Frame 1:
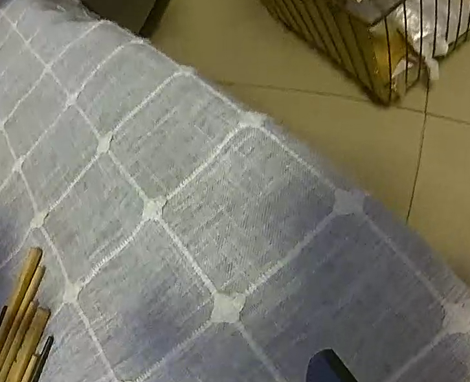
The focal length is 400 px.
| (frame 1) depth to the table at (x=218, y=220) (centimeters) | 20 |
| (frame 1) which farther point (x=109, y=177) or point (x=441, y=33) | point (x=441, y=33) |
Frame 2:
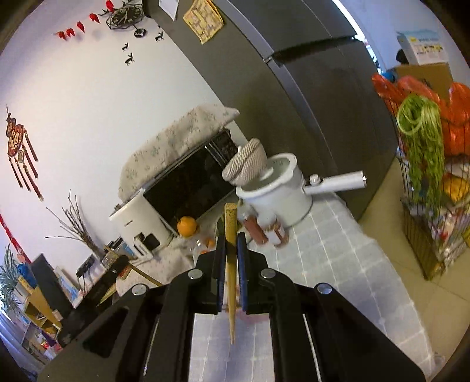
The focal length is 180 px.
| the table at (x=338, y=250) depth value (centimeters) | 40 |
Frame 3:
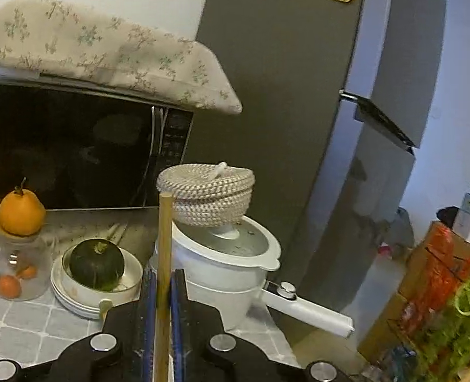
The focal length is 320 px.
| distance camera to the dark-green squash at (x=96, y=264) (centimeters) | 50 |
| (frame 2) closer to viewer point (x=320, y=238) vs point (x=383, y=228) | point (x=320, y=238) |
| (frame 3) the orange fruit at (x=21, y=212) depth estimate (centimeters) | 41 |
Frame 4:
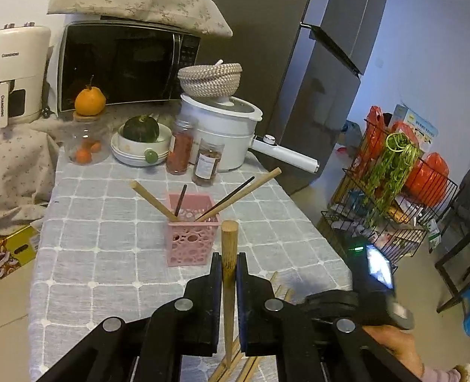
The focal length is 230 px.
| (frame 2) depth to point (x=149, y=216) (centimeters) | 80 |
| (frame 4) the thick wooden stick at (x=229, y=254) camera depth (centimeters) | 10 |
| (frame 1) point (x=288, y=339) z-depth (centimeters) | 16 |
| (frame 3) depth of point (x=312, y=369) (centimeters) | 7 |
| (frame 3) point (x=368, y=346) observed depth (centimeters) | 114 |
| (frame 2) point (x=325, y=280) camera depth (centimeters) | 36 |
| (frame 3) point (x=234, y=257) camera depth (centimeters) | 51 |
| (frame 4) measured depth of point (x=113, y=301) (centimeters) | 27 |
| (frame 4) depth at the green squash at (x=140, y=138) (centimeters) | 54 |
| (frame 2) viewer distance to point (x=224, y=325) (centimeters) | 41 |
